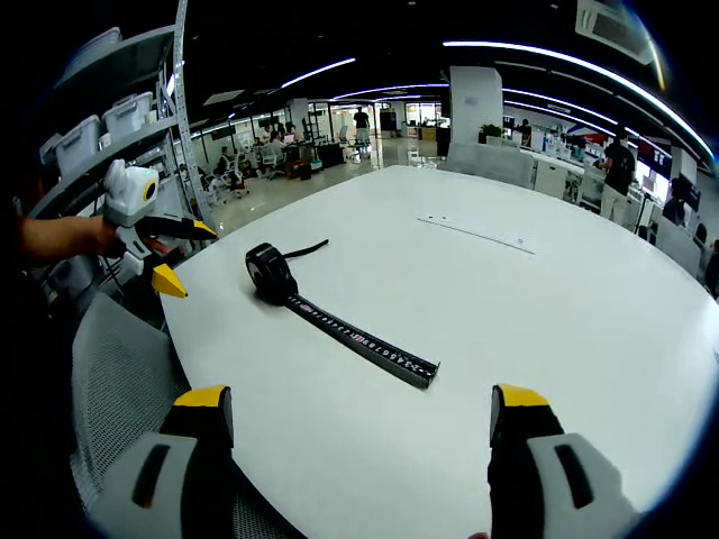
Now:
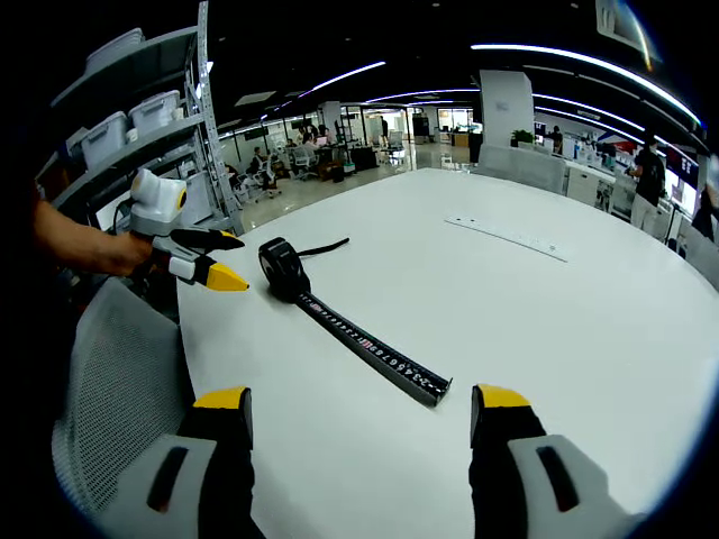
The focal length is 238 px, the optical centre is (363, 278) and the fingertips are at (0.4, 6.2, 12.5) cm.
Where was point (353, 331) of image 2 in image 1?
[344, 328]
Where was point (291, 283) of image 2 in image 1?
[280, 287]
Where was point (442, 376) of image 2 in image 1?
[430, 361]
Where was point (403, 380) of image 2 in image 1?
[397, 367]
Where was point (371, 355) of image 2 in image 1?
[364, 348]
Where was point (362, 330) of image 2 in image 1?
[353, 326]
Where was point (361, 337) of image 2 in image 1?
[353, 333]
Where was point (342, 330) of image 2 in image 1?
[334, 328]
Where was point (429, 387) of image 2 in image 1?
[420, 372]
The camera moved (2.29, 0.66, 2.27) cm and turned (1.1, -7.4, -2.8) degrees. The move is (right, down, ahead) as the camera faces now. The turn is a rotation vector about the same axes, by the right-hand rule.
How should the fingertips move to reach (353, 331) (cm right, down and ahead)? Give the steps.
Same point in image 1: (344, 328)
Lens distortion: small
With the camera's turn undone = (344, 328) rotated by (-1.1, 7.4, 2.8) degrees = (372, 332)
Parallax in x = 372 − 353 = 19 px
Pixels from centre = 372 − 363 = 9 px
Depth = (focal length × move right − pixels from centre × move ahead) ÷ parallax = (238 × 2.29 − 9 × 2.27) ÷ 19 = (545.02 − 20.43) ÷ 19 = 524.59 ÷ 19 = 27.6 cm
Right of the camera ≈ -1.2 cm
Down from the camera ≈ 6.4 cm
Offset = (right, down, depth) − fingertips = (-1.2, 6.4, 27.6) − (0.4, 6.2, 12.5) = (-1.6, 0.2, 15.1) cm
Between the fingers? no
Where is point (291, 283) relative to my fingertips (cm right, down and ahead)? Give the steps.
Same point in image 1: (280, 287)
Lens distortion: too large to triangulate
Estimated depth ≈ 32.9 cm
Right of the camera ≈ -10.3 cm
Down from the camera ≈ 0.8 cm
Offset = (right, down, depth) − fingertips = (-10.3, 0.8, 32.9) − (0.4, 6.2, 12.5) = (-10.7, -5.4, 20.4) cm
Between the fingers? no
